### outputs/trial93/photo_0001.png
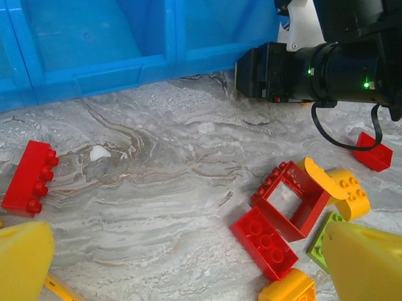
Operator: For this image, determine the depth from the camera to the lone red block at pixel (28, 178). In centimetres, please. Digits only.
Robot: 23.6
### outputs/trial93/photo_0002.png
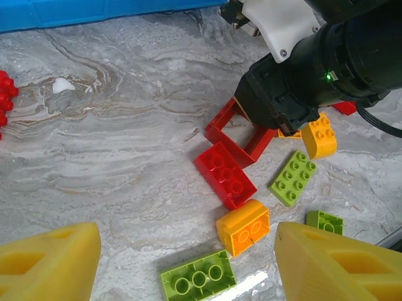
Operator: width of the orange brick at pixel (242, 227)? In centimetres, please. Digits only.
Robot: 3.9
